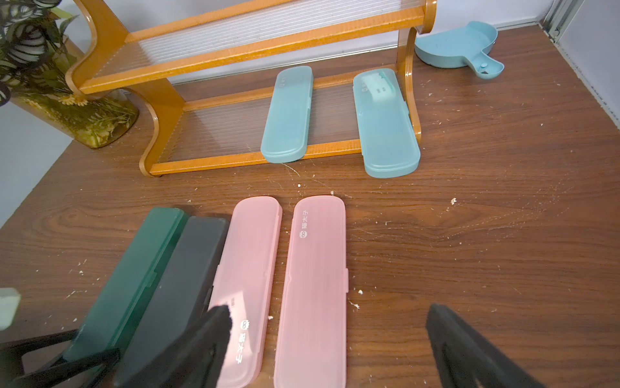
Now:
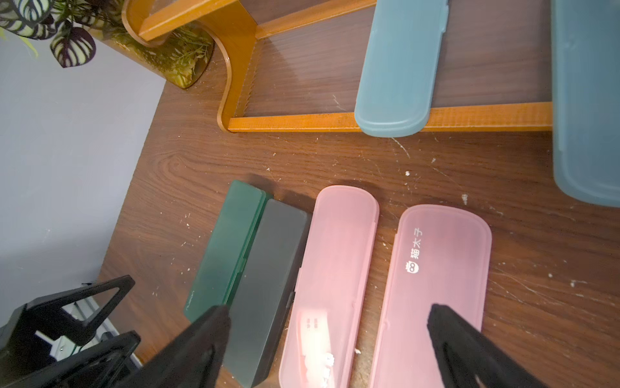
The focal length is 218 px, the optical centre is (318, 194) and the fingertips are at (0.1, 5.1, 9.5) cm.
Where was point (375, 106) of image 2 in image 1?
[273, 144]
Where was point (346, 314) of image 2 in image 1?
[259, 285]
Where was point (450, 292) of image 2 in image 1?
[327, 242]
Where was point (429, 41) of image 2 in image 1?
[302, 111]
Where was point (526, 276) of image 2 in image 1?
[366, 226]
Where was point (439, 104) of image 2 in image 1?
[311, 143]
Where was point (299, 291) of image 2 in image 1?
[217, 284]
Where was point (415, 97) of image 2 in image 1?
[296, 137]
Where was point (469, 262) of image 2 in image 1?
[336, 222]
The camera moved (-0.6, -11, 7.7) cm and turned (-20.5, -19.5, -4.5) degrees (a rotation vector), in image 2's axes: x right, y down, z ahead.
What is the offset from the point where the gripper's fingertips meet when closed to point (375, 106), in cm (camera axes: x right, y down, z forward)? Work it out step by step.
Same point in image 1: (273, 144)
Lens distortion: small
Corrected for the turn = (273, 144) rotated by (20.5, 19.5, 4.5) degrees = (356, 50)
Shift in y = 50 - 106 = -56 px
Pixels from centre = 50 - 194 = -144 px
Depth = (focal length * move down - pixels from centre * move ahead) / shift = (218 * (-11) - (-144) * 7.7) / (-56) = (-2398 - (-1108.8)) / (-56) = -1289.2 / (-56) = 23.0 cm
Right of the camera ≈ 6.0 cm
Down from the camera ≈ -8.7 cm
From the fingertips = (right, down, depth) - fingertips = (6.0, -8.7, 23.0) - (0.1, 5.1, 9.5) = (5.9, -13.8, 13.5) cm
Between the fingers? no
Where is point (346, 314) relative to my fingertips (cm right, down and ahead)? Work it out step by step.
Same point in image 1: (259, 285)
Lens distortion: small
Corrected for the turn = (259, 285) rotated by (20.5, 19.5, 4.5) degrees = (333, 199)
Shift in y = 199 - 314 = -115 px
Pixels from centre = 199 - 194 = 5 px
Depth = (focal length * move down - pixels from centre * move ahead) / shift = (218 * (-11) - 5 * 7.7) / (-115) = (-2398 - 38.5) / (-115) = -2436.5 / (-115) = 21.2 cm
Right of the camera ≈ 2.7 cm
Down from the camera ≈ 10.8 cm
From the fingertips = (right, down, depth) - fingertips = (2.7, 10.8, 21.2) - (0.1, 5.1, 9.5) = (2.6, 5.7, 11.7) cm
Between the fingers? no
